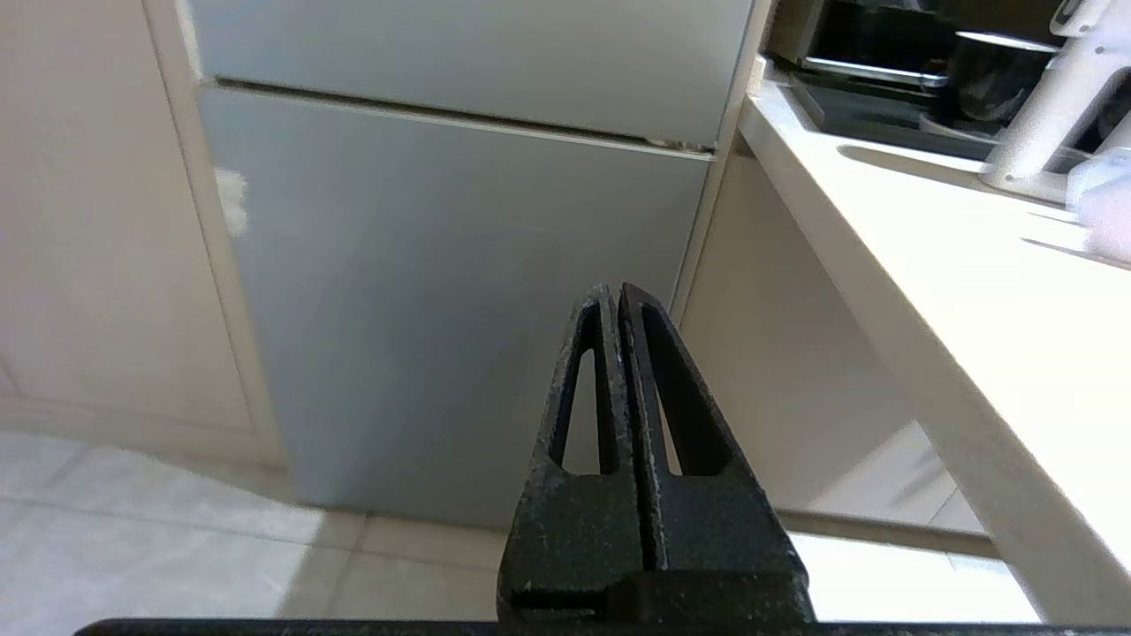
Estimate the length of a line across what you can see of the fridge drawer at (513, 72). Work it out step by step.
Physical size ≈ 60.2 cm
Edge pixels: (204, 72), (732, 72)
Size in pixels = 732 − 204 = 528 px
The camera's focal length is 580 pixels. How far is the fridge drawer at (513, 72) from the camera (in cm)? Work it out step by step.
Distance = focal length × physical size / size in pixels = 580 × 60.2 / 528 = 66.1 cm
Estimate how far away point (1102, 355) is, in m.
0.304
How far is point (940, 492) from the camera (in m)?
1.150
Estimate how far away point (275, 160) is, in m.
0.714
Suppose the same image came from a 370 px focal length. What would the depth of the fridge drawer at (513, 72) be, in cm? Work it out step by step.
Distance = focal length × physical size / size in pixels = 370 × 60.2 / 528 = 42.2 cm
